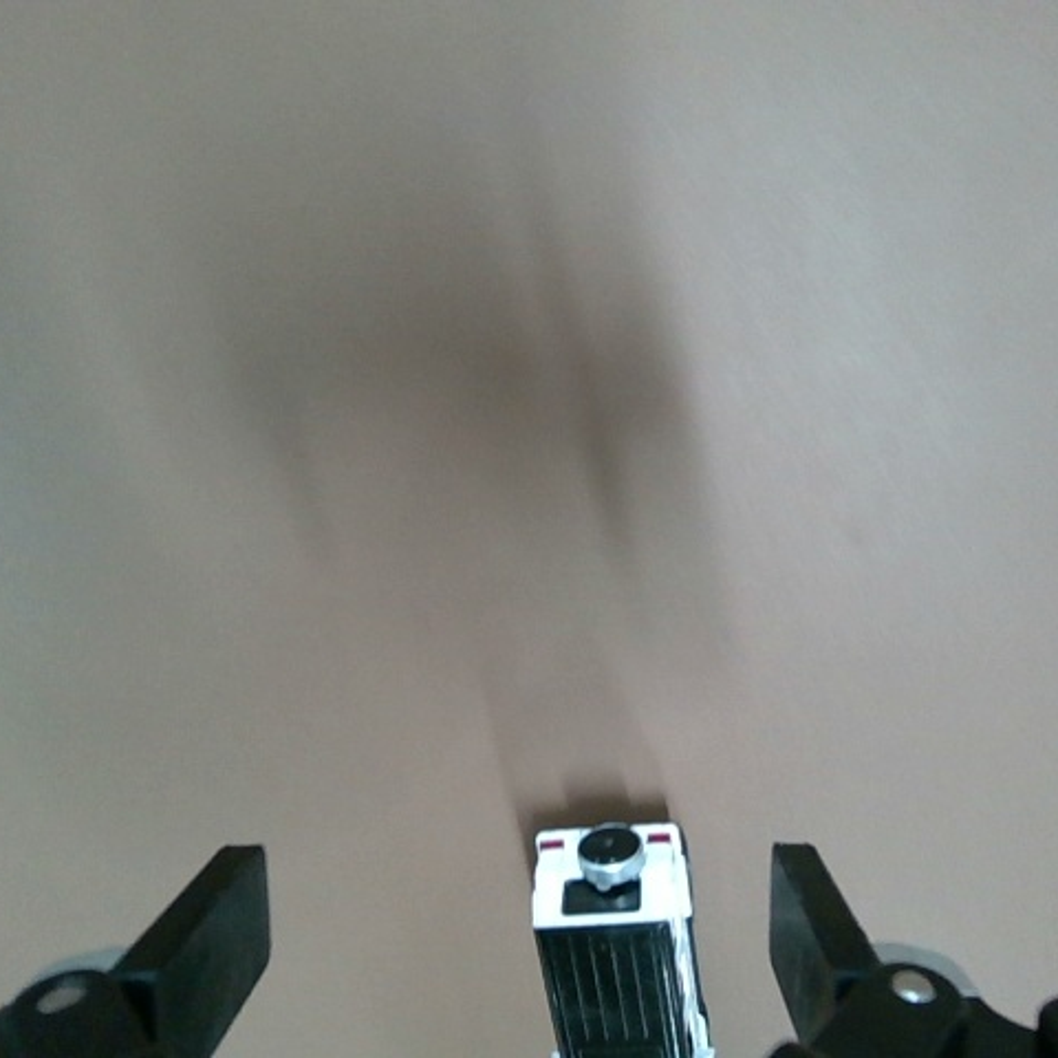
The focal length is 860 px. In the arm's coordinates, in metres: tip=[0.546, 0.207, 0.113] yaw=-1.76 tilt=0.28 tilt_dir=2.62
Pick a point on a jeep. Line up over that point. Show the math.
Jeep: pixel (618, 955)
Where the gripper would land: (576, 607)
Offset right in the picture ~ 0.016 m
Offset up in the picture ~ -0.091 m
Picture right, in the arm's axes = (cos(yaw), sin(yaw)) = (cos(-1.76), sin(-1.76)) = (-0.188, -0.982)
Picture up, in the arm's axes = (-sin(yaw), cos(yaw)) = (0.982, -0.188)
Move = offset right * picture right + offset up * picture up = 0.016 * (-0.188, -0.982) + (-0.091) * (0.982, -0.188) = (-0.092, 0.001) m
New position = tip + move = (0.546, 0.207) + (-0.092, 0.001) = (0.454, 0.208) m
Distance to move = sqrt((-0.092)**2 + 0.001**2) = 0.092 m
Lined up before moving (within 0.02 m)? 0.092 >= 0.02, so no
